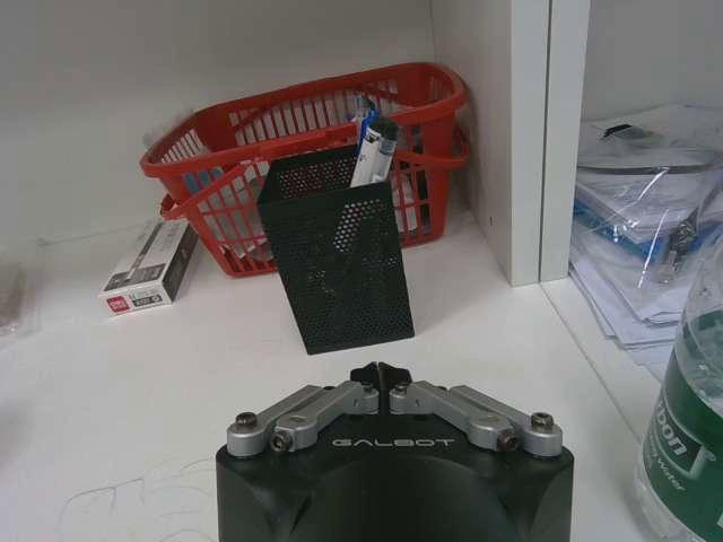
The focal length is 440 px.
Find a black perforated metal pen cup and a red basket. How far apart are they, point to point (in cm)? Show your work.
Black perforated metal pen cup: pixel (332, 234), depth ~ 24.2 cm
Red basket: pixel (209, 163), depth ~ 30.4 cm
Offset in the image plane ~ 10.4 cm
Depth offset = 30.4 - 24.2 = 6.2 cm
Distance = sqrt(offset in the image plane**2 + depth offset**2) = sqrt(10.4**2 + 6.2**2) = 12.1 cm
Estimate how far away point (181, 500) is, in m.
0.223
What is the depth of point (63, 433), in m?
0.278
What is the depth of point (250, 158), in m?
0.300
